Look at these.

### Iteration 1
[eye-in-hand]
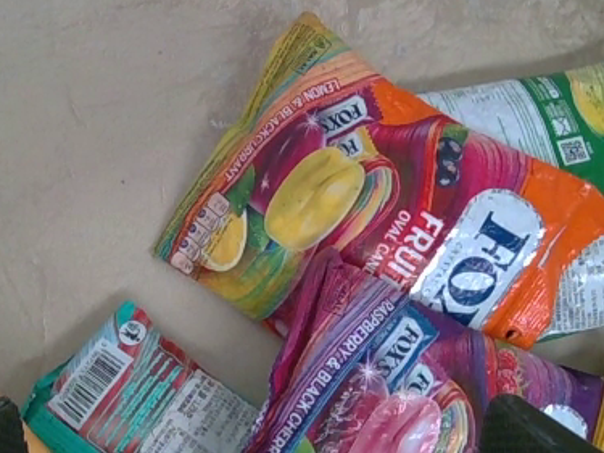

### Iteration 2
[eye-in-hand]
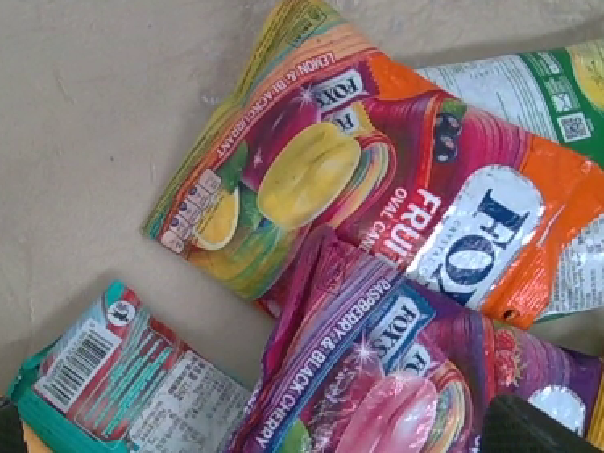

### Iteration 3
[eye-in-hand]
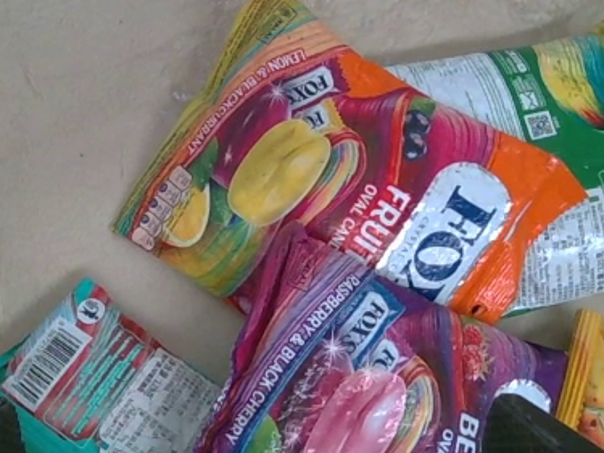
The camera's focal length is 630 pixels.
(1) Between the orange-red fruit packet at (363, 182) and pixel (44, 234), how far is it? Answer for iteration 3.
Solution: 0.148 metres.
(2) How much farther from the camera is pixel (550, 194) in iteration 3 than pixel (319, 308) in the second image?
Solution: 0.043 metres.
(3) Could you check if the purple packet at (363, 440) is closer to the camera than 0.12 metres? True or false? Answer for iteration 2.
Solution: False.
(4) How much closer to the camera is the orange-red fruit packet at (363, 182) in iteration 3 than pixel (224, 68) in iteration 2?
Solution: 0.054 metres.
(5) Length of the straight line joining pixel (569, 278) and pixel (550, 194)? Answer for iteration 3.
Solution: 0.043 metres.
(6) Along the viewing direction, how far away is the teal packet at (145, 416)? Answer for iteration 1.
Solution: 0.255 metres.
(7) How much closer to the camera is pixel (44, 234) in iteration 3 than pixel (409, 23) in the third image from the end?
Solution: 0.064 metres.
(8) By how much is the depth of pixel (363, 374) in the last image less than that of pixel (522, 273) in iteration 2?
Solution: 0.037 metres.
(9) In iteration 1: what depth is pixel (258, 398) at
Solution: 0.289 metres.
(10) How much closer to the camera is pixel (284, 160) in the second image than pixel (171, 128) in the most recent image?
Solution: 0.040 metres.
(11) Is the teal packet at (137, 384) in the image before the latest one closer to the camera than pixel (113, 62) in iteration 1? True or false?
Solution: True.
